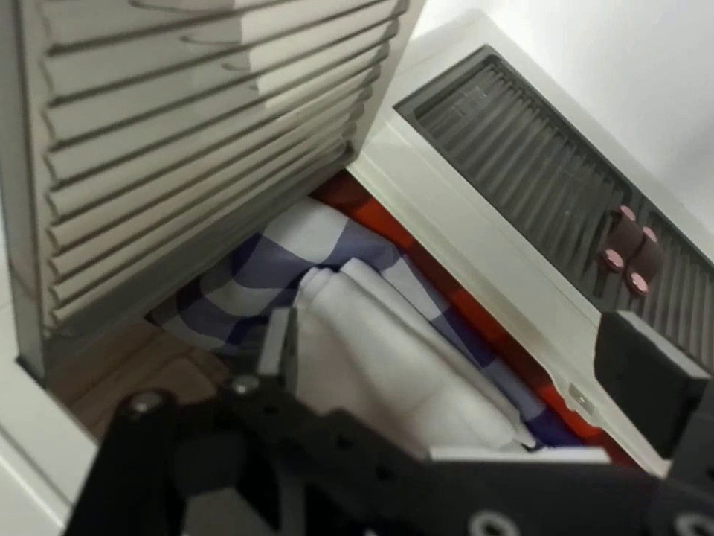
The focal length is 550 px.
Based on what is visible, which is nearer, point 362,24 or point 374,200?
point 362,24

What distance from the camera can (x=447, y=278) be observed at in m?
0.36

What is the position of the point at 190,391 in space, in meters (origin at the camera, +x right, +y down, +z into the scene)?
(-0.153, 0.113, 0.495)

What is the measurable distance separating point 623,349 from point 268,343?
9.5 centimetres

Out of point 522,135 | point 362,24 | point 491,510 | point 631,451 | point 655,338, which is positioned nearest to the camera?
point 491,510

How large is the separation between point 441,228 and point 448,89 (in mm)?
166

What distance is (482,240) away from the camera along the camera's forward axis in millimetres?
328

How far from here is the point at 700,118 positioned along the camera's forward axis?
50.4cm

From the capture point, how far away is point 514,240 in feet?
1.11

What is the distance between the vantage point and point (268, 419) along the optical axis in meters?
0.10

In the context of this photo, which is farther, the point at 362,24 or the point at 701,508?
the point at 362,24

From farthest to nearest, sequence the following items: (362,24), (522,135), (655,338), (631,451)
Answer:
(522,135), (631,451), (362,24), (655,338)

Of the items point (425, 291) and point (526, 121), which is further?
point (526, 121)

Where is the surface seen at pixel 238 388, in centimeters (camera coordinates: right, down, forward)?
(-2.4, 2.5, 11.2)

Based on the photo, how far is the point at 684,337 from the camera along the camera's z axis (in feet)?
1.42

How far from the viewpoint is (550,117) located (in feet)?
1.66

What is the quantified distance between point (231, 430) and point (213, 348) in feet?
1.06

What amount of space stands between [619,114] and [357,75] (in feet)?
1.23

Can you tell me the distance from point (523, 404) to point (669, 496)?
27.5 cm

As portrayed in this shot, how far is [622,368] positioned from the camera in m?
0.15

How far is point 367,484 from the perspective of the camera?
0.270 feet

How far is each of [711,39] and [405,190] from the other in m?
0.34

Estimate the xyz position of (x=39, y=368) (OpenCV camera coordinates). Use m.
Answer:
(-0.127, 0.040, 0.215)
